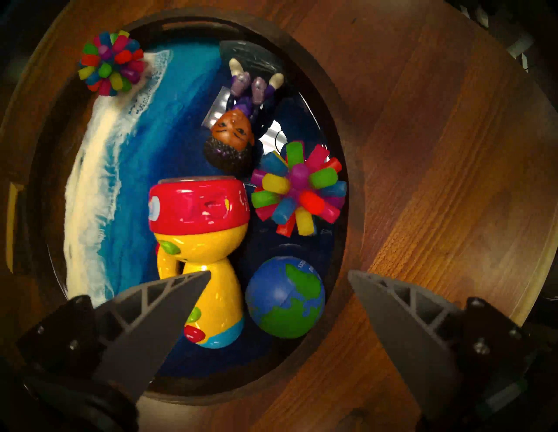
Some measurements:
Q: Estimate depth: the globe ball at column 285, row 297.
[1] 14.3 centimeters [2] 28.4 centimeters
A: 1
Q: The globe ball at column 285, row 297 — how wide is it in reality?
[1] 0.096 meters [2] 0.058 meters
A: 2
